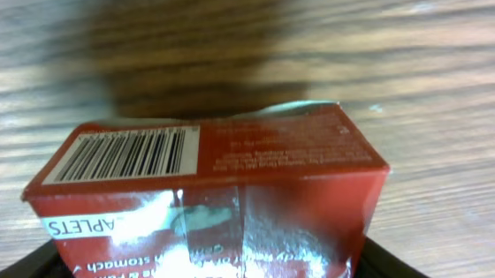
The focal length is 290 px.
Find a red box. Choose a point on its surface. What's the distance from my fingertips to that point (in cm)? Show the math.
Where the fingertips would meet: pixel (209, 223), depth ≈ 9.5 cm
Red box: pixel (212, 181), depth ≈ 5.6 cm
Ahead = object depth - fingertip depth = 5.6 - 9.5 = -3.9 cm
Right of the fingertips ≈ 0.1 cm
Down from the fingertips ≈ -2.2 cm
Total distance = √(ahead² + right² + down²) = √((-3.9)² + 0.1² + (-2.2)²) = 4.5 cm
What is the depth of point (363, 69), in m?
0.090
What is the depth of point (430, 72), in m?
0.093
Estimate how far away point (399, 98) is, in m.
0.098
